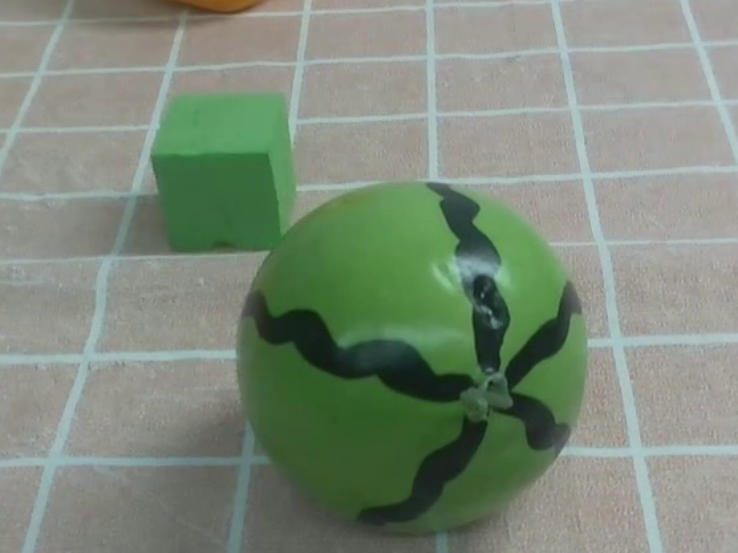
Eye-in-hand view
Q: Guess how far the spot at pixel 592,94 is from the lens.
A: That's 42.5 cm.
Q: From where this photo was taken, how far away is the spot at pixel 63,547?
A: The spot at pixel 63,547 sits about 28.1 cm away.
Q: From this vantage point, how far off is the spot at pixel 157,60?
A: Its depth is about 46.5 cm.
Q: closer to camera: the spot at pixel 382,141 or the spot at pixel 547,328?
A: It looks like the spot at pixel 547,328 is nearer.
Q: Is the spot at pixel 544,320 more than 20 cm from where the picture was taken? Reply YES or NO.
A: YES
